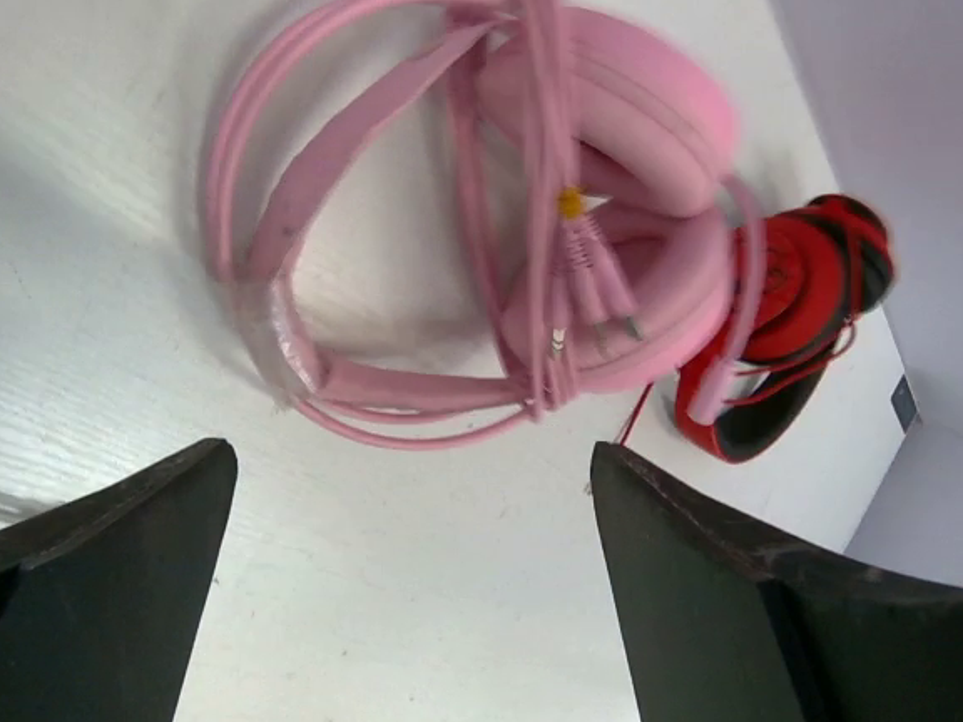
**Question:** Fingertips to the headphones at (647,107): how far?
a: 6 inches b: 4 inches c: 10 inches
**Answer:** a

